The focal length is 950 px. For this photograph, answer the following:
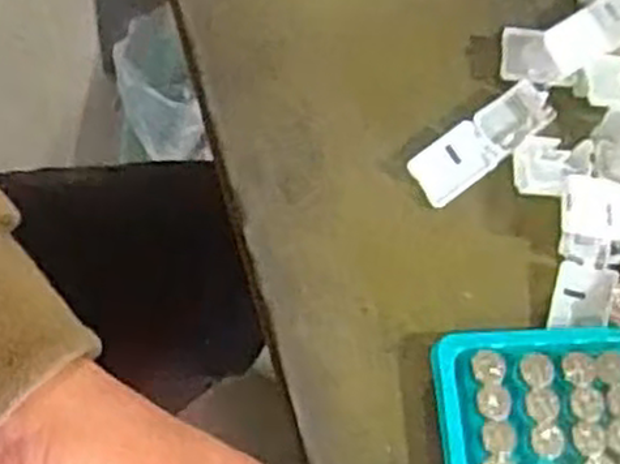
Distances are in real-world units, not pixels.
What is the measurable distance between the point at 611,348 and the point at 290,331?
0.346ft

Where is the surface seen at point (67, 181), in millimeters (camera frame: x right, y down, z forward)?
(-146, -30, 563)

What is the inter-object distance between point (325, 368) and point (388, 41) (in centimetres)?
12.7

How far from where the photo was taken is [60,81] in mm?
1119

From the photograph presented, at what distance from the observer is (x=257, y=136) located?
1.113 feet

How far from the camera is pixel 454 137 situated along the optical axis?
0.341 m

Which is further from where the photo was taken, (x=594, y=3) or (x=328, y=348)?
(x=594, y=3)

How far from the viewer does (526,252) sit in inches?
13.47

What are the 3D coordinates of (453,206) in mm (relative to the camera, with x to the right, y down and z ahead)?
(50, -8, 343)

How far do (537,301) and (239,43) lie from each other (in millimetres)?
139

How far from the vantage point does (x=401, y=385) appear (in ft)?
1.046

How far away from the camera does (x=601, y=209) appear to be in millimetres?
330

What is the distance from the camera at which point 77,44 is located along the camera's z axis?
110.7cm

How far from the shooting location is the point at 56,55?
44.01 inches

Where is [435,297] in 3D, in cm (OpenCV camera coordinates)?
(4.2, 2.3, 33.0)

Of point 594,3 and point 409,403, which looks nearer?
point 409,403

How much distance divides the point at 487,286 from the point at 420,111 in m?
0.069

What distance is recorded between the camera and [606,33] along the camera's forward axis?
35.8 centimetres

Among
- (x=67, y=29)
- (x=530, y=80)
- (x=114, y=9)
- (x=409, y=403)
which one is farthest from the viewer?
(x=67, y=29)

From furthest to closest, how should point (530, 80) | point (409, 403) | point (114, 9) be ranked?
point (114, 9) > point (530, 80) > point (409, 403)

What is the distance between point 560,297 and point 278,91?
122 millimetres

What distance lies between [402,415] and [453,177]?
0.085 metres
